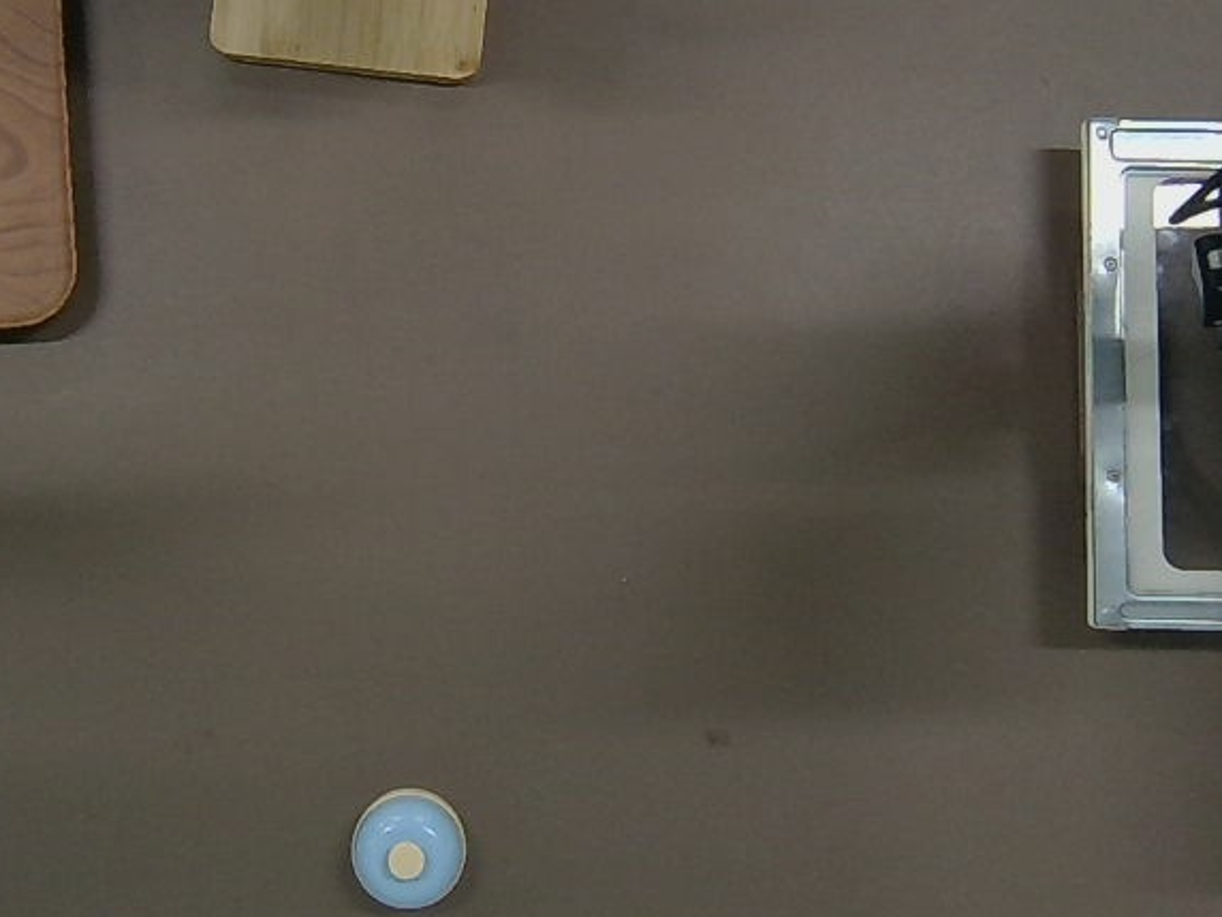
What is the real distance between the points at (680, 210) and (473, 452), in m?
0.19
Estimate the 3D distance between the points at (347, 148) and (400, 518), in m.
0.22
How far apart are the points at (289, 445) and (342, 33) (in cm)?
24.4
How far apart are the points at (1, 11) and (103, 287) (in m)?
0.18
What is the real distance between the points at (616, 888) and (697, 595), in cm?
17.2
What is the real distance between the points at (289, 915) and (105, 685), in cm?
16.7
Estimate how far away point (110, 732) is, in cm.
83.8
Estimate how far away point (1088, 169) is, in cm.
83.6
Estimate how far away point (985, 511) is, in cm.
84.8
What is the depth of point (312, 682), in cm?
84.1
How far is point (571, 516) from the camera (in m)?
0.84
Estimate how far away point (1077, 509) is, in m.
0.84
